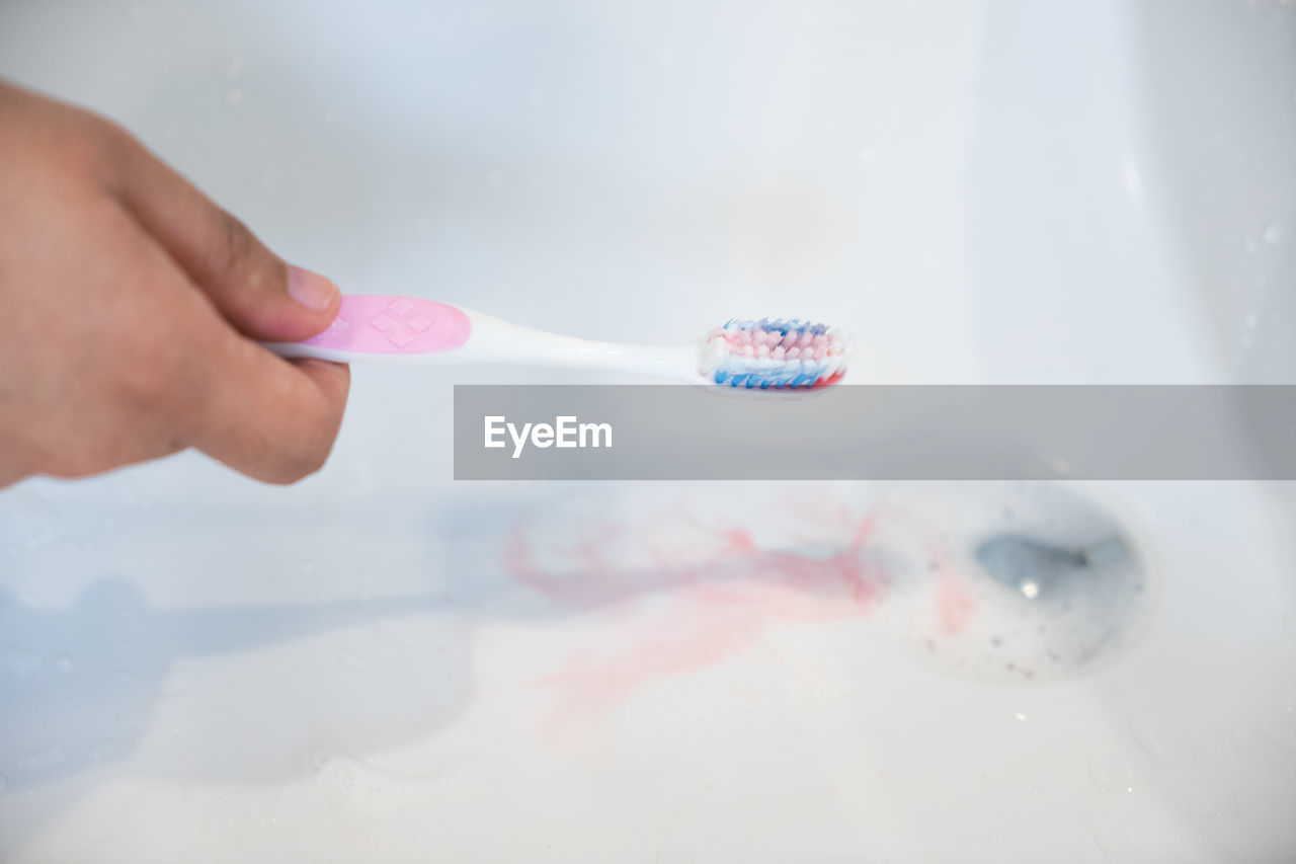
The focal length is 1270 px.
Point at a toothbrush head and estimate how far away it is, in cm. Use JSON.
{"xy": [776, 355], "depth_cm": 24.6}
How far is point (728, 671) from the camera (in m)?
0.282
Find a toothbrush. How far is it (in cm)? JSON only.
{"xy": [536, 346], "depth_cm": 23.9}
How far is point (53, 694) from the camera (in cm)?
26.6
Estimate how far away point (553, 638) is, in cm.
28.8
